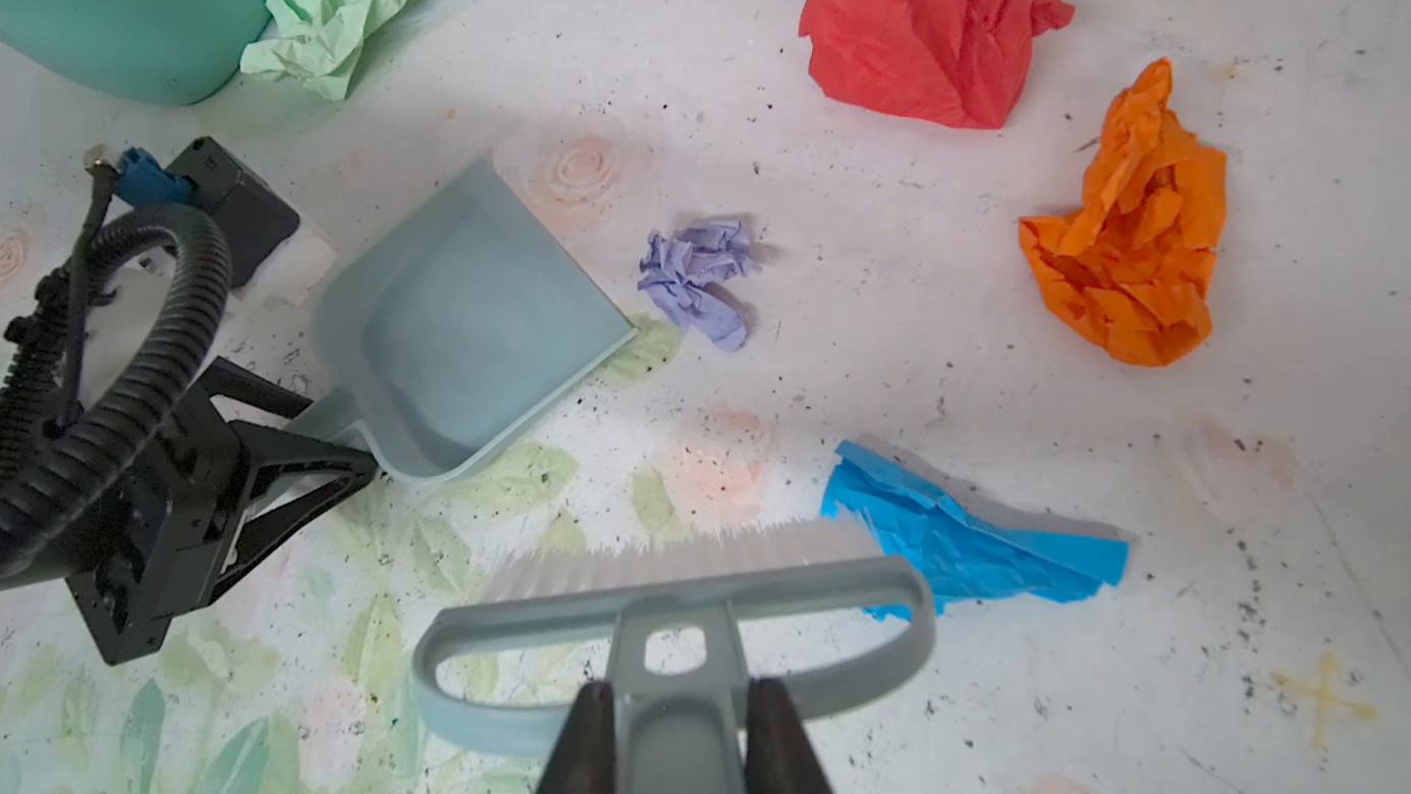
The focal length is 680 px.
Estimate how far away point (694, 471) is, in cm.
27.6
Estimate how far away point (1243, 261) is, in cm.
24.8
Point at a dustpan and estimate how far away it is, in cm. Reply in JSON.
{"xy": [467, 324], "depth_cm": 32.4}
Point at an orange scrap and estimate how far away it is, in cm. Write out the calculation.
Pixel: (1125, 260)
Edges: (1075, 328), (1215, 149)
Apparent span = sqrt((1215 - 1075)^2 + (328 - 149)^2) = 227 px
True span ≈ 8.1 cm
Distance = focal length * true span / apparent span = 680 * 8.1 / 227 = 24.3 cm
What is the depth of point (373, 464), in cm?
30.6
